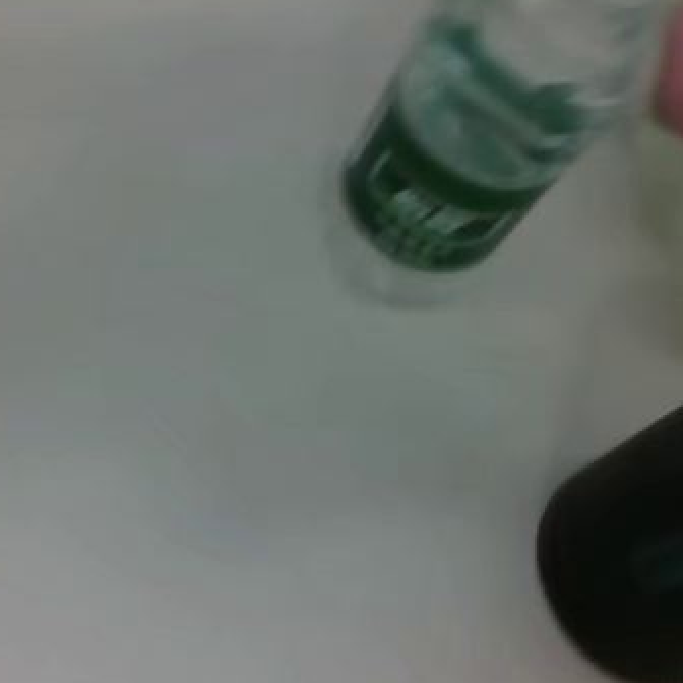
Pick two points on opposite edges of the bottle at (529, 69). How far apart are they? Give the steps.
Actual size ≈ 6.0 cm
Opposite edges: (431, 9), (613, 120)
Apparent size = √((613 − 431)² + (120 − 9)²) = 213 px
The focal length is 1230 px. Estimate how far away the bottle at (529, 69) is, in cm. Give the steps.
Distance = focal length × actual size / apparent size = 1230 × 6.0 / 213 = 34.6 cm
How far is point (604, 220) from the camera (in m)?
0.47
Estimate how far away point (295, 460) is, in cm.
39.0
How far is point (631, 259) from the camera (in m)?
0.46
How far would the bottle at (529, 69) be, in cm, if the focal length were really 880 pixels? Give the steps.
Distance = focal length × actual size / apparent size = 880 × 6.0 / 213 = 24.8 cm
